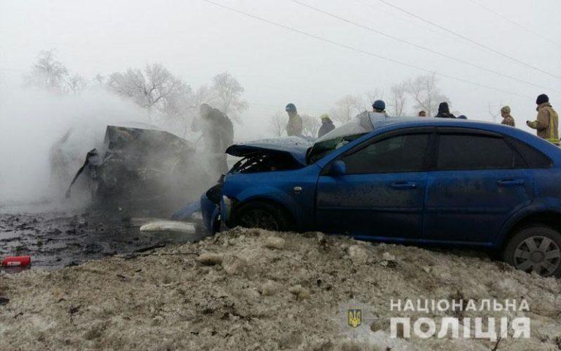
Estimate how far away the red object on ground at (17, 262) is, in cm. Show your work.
Edge pixels: (0, 262), (31, 262)
Real size ≈ 34.1 cm
Size in the image = 31 − 0 = 31 px
Focal length ≈ 350 px
Depth = focal length × real size / size in the image = 350 × 34.1 / 31 = 385.0 cm
